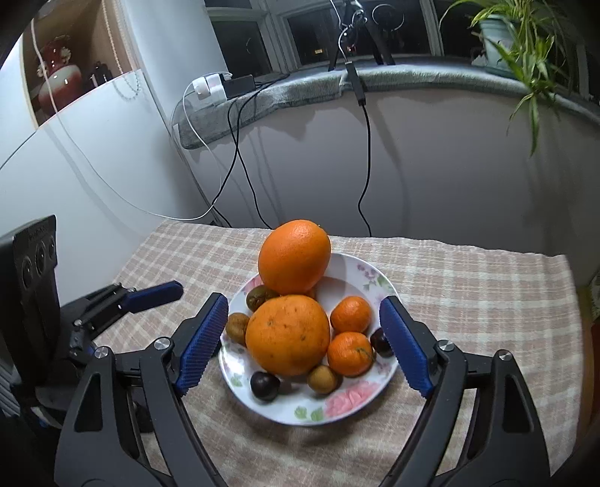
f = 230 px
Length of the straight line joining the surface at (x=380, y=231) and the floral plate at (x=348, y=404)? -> Looks like 38.1 cm.
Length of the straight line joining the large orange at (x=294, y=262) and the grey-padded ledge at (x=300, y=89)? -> Looks like 28.0 cm.
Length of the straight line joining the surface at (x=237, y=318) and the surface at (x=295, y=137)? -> Looks like 32.3 cm.
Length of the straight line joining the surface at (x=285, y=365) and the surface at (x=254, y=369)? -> Looks like 5.2 cm.
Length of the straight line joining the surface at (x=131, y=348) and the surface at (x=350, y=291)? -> Looks like 32.3 cm.
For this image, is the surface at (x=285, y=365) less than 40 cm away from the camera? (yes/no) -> Yes.
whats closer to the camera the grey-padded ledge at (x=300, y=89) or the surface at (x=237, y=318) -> Going with the surface at (x=237, y=318).
